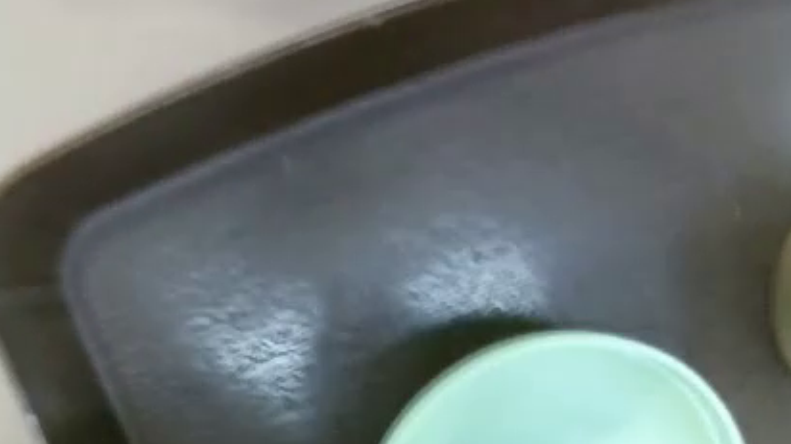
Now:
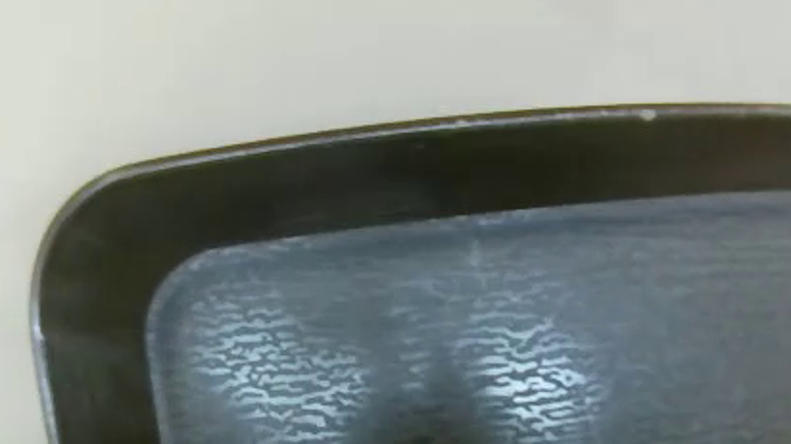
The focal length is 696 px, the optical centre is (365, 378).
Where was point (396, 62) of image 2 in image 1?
[200, 37]
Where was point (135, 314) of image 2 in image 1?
[54, 282]
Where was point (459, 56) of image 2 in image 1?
[248, 18]
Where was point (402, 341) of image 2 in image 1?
[257, 246]
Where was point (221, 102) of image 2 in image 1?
[77, 108]
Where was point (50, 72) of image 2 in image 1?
out of view
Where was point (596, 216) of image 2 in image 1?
[388, 108]
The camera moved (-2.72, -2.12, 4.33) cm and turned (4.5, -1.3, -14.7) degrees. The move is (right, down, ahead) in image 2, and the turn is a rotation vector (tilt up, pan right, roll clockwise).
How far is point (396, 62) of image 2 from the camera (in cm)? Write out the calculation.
Same point in image 1: (200, 37)
Lens distortion: too large to triangulate
Depth ≈ 15.6 cm
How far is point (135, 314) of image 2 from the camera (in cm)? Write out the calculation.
Same point in image 1: (54, 282)
Lens distortion: too large to triangulate
Depth ≈ 15.5 cm
